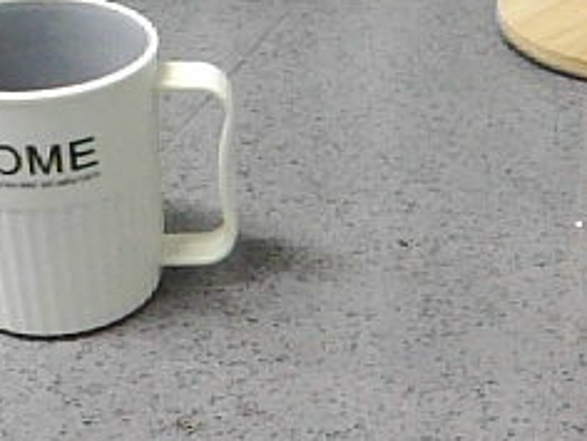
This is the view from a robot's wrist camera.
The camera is 26.8 cm above the counter.
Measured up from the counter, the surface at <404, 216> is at 0.0 cm.
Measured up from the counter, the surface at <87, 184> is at 6.2 cm.
